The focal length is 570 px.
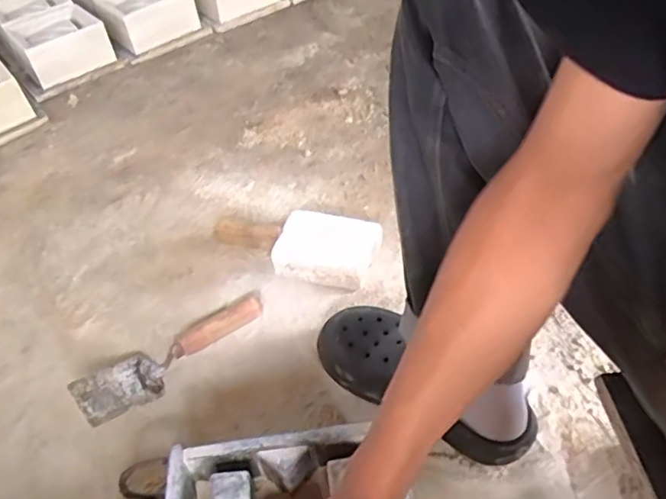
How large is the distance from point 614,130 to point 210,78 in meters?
1.19

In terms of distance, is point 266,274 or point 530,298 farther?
point 266,274

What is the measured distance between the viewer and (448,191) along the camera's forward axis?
1.730 ft

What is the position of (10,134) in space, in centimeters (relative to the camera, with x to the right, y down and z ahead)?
(-71.3, -25.4, 122.1)

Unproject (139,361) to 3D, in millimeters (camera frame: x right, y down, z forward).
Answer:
(-261, 151, 754)

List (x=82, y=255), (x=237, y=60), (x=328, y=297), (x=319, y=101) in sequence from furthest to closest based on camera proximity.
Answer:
(x=237, y=60), (x=319, y=101), (x=82, y=255), (x=328, y=297)

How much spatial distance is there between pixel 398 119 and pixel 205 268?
0.45 metres

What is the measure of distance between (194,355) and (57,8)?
1166mm

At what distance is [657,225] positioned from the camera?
16.07 inches

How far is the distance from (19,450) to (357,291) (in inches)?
19.53

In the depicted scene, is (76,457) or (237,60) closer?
(76,457)

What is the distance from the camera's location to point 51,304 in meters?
0.87

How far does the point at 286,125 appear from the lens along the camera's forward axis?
1.20 metres

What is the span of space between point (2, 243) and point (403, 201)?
0.77m

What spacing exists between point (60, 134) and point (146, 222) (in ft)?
1.42

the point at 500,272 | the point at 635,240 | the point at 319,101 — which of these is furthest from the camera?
the point at 319,101

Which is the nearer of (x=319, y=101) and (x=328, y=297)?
(x=328, y=297)

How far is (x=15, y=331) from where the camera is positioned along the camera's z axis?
845mm

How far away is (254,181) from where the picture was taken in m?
1.04

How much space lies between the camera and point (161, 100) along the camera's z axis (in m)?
1.30

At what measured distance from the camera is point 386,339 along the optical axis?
2.281 feet

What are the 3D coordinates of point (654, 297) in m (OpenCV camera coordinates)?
(0.214, 0.032, 0.392)

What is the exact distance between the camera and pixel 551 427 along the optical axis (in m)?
0.69
